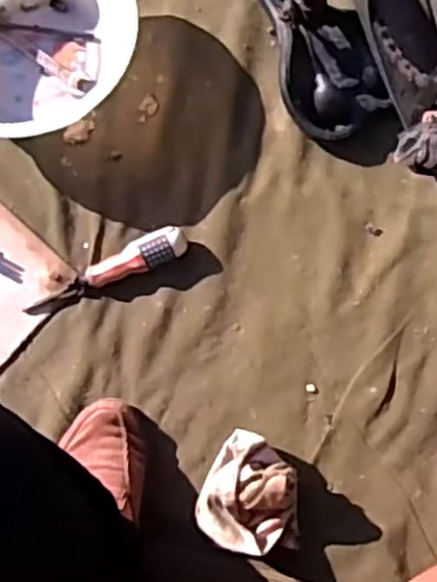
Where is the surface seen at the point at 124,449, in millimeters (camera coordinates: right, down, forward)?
(-97, 167, 766)

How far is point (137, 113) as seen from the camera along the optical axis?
870 mm

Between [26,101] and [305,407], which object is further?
[26,101]

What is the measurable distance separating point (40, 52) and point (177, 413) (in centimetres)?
44.2

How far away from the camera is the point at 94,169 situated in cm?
86.1

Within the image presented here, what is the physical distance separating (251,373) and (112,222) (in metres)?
0.23

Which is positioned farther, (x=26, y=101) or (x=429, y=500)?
(x=26, y=101)

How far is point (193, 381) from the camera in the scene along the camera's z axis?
2.667 ft

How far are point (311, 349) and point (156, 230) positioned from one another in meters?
0.22

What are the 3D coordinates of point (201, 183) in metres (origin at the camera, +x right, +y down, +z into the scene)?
(-0.018, -0.122, 0.853)

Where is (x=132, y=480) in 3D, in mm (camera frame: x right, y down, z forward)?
(-88, 196, 750)

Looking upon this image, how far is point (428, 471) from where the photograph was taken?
777mm

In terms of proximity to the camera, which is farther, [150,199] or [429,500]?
[150,199]

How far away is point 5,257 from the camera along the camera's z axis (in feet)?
2.76

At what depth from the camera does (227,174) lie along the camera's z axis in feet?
2.80

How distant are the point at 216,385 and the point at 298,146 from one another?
289 millimetres

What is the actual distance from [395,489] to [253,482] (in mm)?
166

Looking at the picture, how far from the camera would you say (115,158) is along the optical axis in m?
0.86

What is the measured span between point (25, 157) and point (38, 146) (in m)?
0.02

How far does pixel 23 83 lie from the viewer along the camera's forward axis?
883 mm

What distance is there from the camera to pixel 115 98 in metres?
0.87
